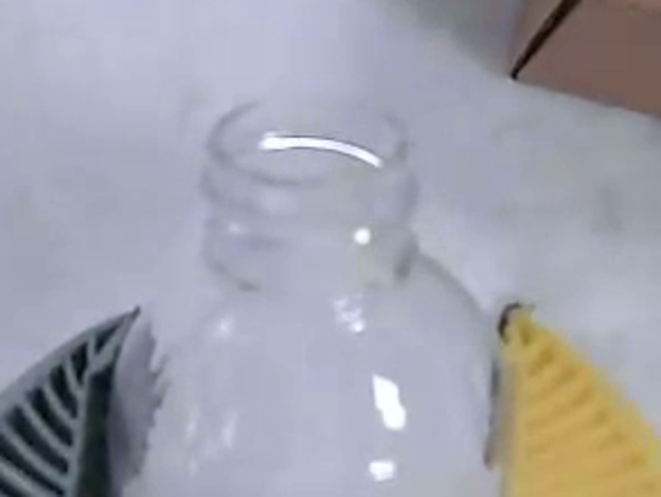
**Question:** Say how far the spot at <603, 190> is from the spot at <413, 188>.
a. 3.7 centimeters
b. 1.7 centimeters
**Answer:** a

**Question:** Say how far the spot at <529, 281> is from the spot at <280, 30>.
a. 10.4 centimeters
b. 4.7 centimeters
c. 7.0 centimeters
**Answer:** c

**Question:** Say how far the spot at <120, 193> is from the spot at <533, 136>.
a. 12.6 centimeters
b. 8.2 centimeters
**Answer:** b

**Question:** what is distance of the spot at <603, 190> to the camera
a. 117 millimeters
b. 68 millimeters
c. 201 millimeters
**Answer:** c

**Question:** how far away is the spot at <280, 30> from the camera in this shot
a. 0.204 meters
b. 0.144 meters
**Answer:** a

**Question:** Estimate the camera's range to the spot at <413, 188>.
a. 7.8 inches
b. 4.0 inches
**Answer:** a

